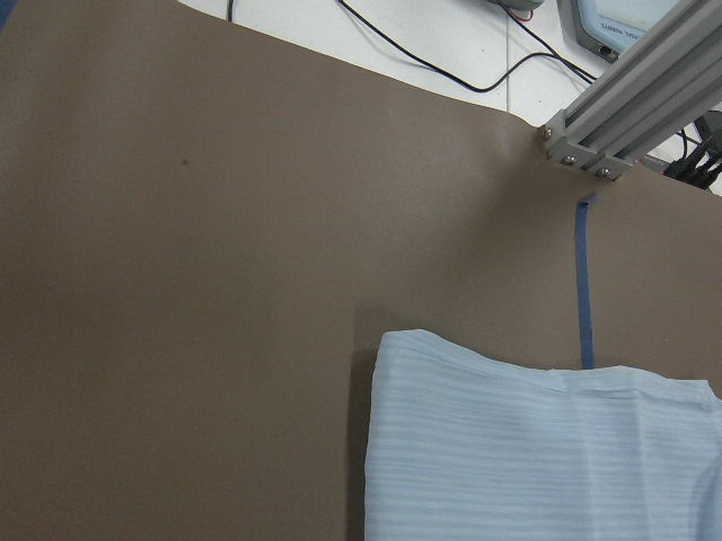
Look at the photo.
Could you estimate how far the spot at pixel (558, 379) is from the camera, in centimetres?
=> It's about 33.2 cm away.
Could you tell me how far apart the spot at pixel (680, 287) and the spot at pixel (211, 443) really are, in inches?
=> Approximately 14.1 in.
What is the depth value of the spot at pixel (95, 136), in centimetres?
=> It's roughly 29.1 cm from the lens.
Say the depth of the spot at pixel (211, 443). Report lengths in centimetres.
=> The depth is 25.4 cm.
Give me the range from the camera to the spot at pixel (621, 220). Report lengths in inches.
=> About 16.0 in from the camera.
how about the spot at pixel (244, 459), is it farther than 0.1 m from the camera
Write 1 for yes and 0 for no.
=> 1
